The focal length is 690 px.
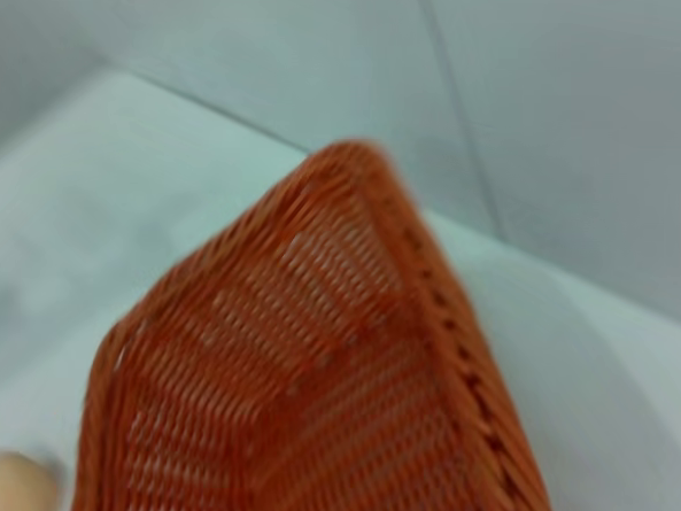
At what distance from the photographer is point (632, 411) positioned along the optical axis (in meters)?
0.334

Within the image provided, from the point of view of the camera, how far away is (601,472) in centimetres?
32.4

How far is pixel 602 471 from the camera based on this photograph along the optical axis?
0.324 m

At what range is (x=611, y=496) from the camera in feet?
1.036

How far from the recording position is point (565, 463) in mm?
334

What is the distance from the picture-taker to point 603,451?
1.081 feet

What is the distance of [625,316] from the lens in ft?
1.191

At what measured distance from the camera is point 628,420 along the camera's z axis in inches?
13.09
